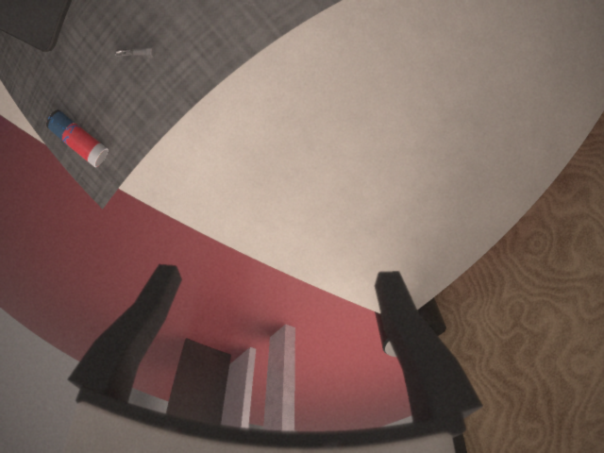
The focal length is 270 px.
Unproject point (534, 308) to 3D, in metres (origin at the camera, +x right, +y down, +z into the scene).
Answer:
(0.250, 0.088, 0.204)

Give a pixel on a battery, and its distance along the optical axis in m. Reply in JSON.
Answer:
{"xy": [76, 138], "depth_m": 0.153}

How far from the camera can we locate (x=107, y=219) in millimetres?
1216

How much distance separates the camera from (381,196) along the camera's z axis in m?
0.209

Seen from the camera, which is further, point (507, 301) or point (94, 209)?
point (94, 209)

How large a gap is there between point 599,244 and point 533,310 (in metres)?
0.105

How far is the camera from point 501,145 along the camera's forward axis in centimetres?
17.8

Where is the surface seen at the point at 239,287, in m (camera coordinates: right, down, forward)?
(-0.362, 0.352, 1.502)

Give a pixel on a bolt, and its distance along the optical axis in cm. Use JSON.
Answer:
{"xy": [138, 51], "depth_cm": 13.1}

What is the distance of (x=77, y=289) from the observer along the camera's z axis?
160.1 cm

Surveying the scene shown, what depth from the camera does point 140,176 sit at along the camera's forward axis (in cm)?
19.4

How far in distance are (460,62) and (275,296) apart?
60.13 inches

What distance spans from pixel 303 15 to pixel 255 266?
1341mm

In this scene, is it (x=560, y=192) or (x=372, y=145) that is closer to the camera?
(x=372, y=145)

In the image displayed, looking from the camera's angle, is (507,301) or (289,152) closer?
(289,152)

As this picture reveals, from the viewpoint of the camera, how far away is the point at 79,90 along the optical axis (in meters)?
0.144

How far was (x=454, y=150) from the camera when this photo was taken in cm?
18.3

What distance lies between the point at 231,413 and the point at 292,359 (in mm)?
719

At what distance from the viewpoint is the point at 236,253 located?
1.349 metres
